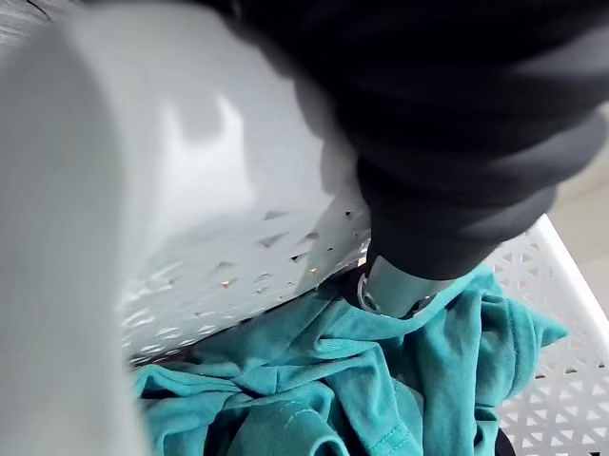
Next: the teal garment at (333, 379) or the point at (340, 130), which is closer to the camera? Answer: The point at (340, 130).
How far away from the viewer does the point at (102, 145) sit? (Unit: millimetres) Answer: 45 mm.
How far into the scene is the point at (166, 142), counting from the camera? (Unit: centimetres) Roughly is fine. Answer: 5 cm.
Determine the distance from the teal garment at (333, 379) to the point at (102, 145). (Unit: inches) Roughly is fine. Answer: 4 in.
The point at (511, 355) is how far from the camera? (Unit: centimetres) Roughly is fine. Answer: 13 cm.
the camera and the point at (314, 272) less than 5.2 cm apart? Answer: No.
